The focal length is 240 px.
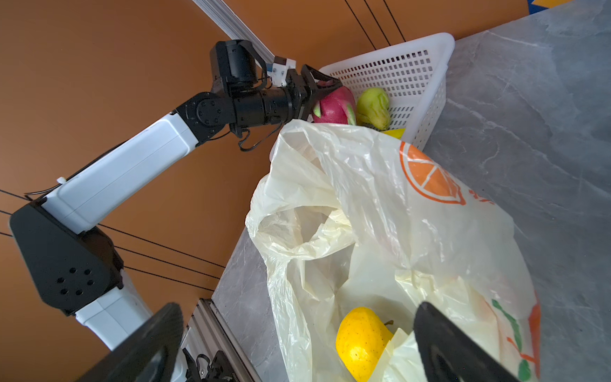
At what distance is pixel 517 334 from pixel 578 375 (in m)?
0.158

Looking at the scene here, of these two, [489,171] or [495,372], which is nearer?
[495,372]

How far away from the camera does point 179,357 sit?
411 millimetres

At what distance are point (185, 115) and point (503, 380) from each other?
37.4 cm

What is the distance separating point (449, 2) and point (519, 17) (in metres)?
0.118

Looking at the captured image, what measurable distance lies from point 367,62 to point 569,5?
0.296m

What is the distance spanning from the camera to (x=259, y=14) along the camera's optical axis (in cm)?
63.5

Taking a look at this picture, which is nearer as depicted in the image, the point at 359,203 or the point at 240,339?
the point at 359,203

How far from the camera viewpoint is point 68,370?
22.19 inches

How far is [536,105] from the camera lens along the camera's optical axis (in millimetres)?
327

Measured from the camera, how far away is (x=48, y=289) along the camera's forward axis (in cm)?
25.6

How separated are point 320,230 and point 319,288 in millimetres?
127

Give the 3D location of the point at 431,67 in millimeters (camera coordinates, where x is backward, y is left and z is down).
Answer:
(-397, -212, -195)

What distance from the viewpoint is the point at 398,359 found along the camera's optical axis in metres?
0.188

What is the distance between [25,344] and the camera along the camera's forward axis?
51.1 cm

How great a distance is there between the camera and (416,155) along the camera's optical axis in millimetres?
145

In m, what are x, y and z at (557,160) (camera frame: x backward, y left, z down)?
(-0.288, -0.299, -0.034)

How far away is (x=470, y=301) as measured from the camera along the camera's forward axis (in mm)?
150

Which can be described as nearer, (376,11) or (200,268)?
(376,11)

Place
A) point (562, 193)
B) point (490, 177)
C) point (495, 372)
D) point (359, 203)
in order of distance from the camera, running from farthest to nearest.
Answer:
point (490, 177), point (562, 193), point (359, 203), point (495, 372)

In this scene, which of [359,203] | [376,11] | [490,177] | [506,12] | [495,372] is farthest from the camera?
[376,11]

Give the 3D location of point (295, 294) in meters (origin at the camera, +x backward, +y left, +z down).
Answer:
(-0.331, 0.014, 0.133)

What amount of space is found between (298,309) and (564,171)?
0.354 metres
